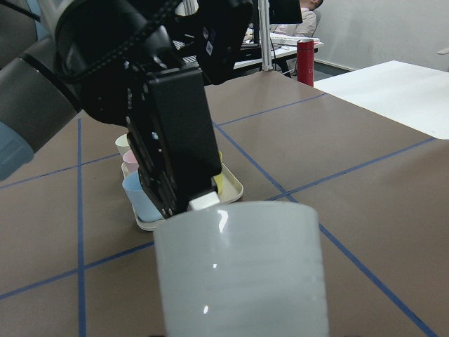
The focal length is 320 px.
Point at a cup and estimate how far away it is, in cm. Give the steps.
Pixel: (145, 210)
Edges: (127, 176), (152, 221)
Apparent size = sqrt((152 - 127)**2 + (221 - 176)**2) = 51 px
Physical size ~ 9.8 cm
Depth = focal length * physical size / apparent size = 320 * 9.8 / 51 = 61.5 cm
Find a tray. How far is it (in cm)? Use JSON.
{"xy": [231, 193], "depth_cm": 67.1}
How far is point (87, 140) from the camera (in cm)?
102.0
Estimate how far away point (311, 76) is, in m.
1.299
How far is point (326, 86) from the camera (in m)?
1.427
